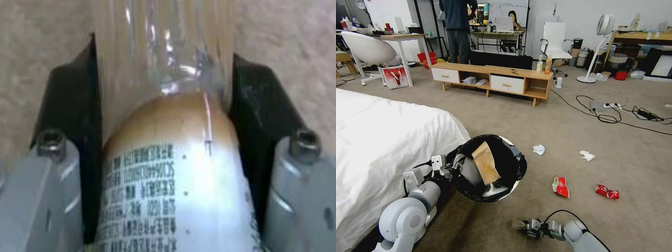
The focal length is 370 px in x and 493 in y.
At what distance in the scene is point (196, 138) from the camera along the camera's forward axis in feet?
0.313

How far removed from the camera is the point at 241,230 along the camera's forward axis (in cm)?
9.1

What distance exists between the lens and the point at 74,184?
8.5 cm

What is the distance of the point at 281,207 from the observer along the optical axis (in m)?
0.092

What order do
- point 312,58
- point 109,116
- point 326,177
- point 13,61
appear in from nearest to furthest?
point 326,177 → point 109,116 → point 13,61 → point 312,58

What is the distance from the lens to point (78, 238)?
0.299ft

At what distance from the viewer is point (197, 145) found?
9.5 cm

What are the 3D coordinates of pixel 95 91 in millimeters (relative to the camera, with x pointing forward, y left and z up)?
(106, 21, 8)

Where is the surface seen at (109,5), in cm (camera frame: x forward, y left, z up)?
(10.5, 1.7, 2.7)

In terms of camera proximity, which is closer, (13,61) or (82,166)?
(82,166)

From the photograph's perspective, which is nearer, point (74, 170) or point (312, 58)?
point (74, 170)

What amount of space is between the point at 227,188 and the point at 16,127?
0.074 m

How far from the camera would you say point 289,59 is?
172 mm

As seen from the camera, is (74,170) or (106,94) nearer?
(74,170)

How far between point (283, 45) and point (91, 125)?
11.2 centimetres

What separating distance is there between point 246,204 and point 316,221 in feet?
0.054

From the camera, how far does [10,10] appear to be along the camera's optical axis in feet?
0.442

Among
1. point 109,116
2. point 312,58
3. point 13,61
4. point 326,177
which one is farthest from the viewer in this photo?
point 312,58

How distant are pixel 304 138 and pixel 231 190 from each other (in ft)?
0.063

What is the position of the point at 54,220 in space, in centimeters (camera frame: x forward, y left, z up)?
(7.8, 2.4, -1.5)

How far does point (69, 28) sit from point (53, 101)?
2.04 inches

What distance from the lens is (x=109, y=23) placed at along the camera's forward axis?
4.16 inches

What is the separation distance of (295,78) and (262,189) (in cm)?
8.3
